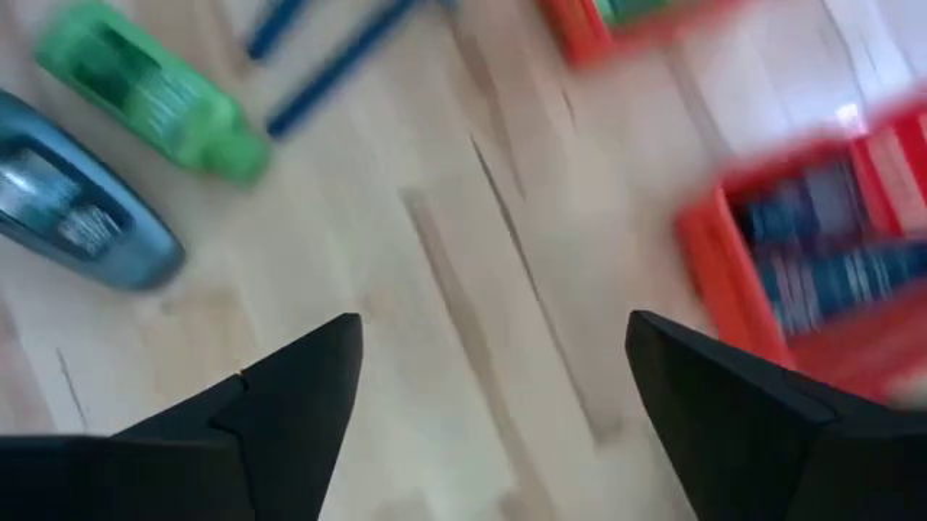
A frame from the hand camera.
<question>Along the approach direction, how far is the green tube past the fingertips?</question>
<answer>10.9 cm in the pointing direction.</answer>
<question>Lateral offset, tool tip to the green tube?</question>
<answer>From here, 13.9 cm to the left.</answer>
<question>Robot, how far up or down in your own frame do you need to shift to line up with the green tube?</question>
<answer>I'd say 5.1 cm up.</answer>
